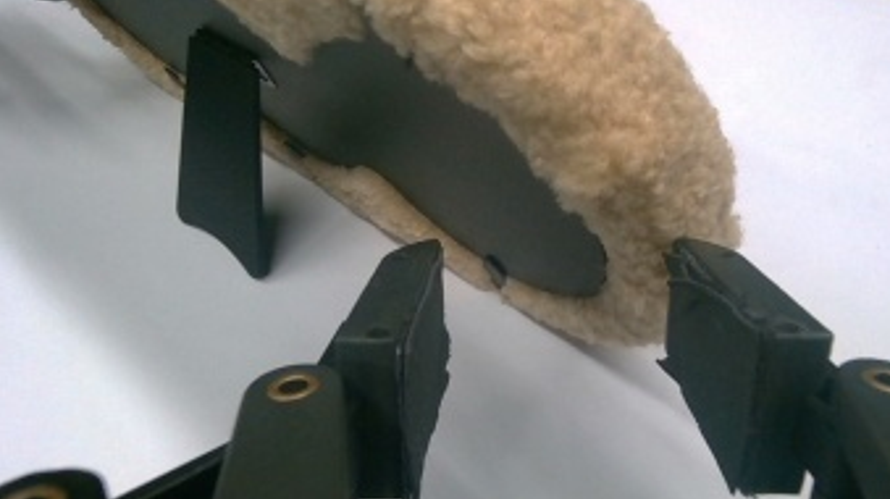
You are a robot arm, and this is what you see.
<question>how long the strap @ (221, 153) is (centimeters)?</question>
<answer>Probably 7.6 cm.</answer>
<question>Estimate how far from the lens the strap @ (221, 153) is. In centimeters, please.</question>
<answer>Maybe 20.0 cm.</answer>
